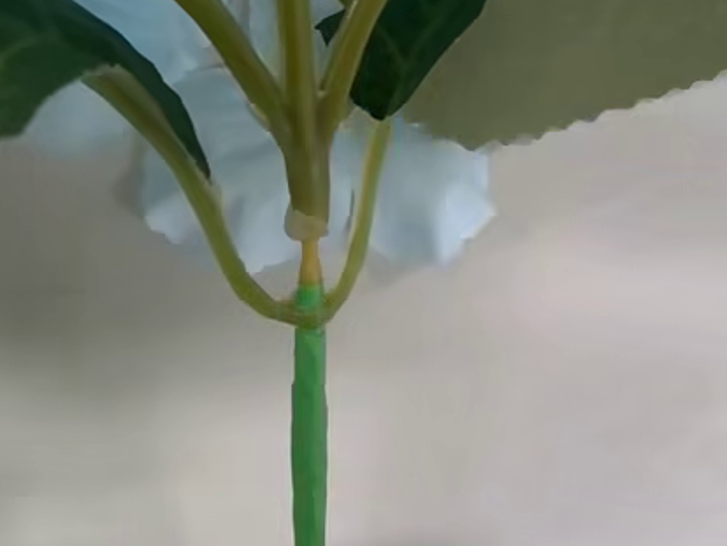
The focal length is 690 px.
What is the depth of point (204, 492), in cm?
13.4
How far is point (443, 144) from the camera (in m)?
0.127
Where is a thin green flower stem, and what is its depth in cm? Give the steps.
Location: (376, 150)
Edge pixels: (336, 313), (388, 122)
Span in pixels = √((388 − 336)² + (313 − 122)²) = 198 px
Physical span ≈ 3.7 cm
Distance = focal length × physical span ÷ span in pixels = 690 × 3.7 ÷ 198 = 12.9 cm
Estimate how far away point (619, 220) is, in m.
0.133
